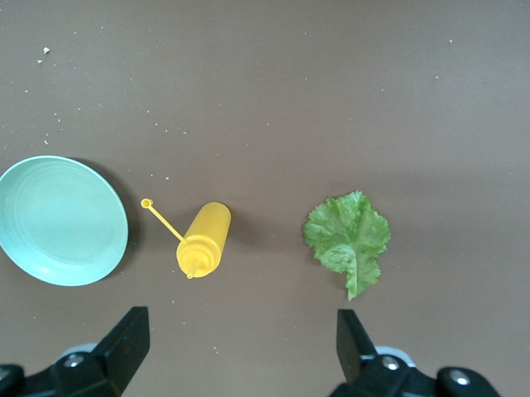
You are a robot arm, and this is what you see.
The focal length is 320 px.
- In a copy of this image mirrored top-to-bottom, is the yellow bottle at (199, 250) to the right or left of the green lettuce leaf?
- left
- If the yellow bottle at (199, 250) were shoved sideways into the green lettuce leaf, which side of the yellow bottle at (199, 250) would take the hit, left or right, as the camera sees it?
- right
